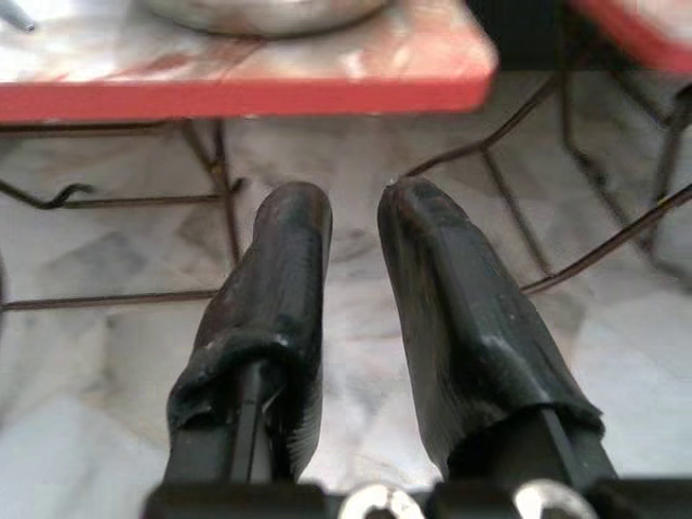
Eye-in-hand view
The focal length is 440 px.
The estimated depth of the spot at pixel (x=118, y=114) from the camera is 8.0 inches.
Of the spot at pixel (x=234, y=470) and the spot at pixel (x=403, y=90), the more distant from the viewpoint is the spot at pixel (x=403, y=90).
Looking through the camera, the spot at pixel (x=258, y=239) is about 2.9 inches away.
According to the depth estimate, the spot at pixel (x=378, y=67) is 8.4 inches from the camera.
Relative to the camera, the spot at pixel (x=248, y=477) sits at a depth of 2.4 inches.
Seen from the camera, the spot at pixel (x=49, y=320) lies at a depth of 36.6 inches.
